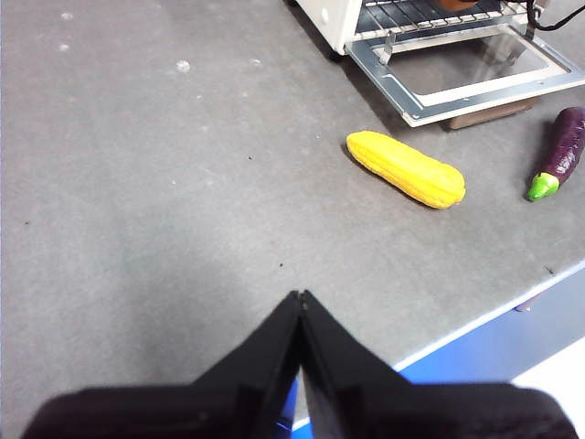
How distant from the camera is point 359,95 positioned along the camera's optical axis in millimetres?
536

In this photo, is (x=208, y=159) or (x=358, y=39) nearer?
(x=208, y=159)

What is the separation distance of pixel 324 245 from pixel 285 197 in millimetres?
68

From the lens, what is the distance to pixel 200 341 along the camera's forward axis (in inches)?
13.24

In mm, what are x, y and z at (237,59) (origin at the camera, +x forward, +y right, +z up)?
(547, -82, 210)

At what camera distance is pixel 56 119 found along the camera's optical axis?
45.0 cm

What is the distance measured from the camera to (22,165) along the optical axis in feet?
1.346

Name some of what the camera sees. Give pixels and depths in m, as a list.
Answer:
- table (165,183): 0.421 m
- oven (334,18): 0.521 m

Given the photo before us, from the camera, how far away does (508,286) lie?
40.1 cm

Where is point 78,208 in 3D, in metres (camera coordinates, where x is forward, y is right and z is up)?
(0.391, -0.207, 0.010)

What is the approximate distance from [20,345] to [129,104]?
27.7 cm

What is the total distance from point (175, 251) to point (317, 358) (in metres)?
0.313

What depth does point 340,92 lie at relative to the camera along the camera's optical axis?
53.5cm

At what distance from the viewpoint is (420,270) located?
1.310 ft

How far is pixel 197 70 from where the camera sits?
1.718ft

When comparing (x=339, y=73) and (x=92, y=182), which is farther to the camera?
(x=339, y=73)

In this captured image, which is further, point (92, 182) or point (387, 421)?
point (92, 182)

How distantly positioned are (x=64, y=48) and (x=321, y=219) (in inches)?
15.37
